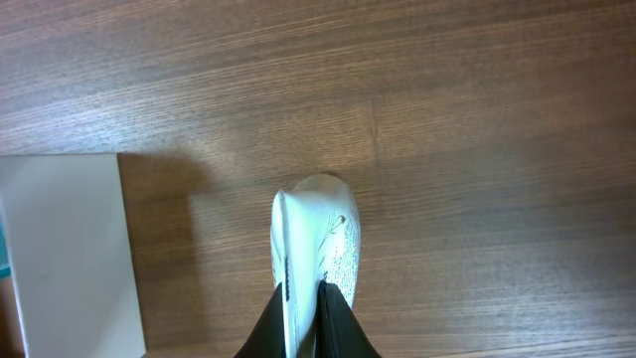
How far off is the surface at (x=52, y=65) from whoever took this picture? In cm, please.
27.8 cm

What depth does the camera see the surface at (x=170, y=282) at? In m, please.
0.287 m

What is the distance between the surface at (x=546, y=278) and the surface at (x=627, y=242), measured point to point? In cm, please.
6.6 cm

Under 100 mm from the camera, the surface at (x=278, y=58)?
nope

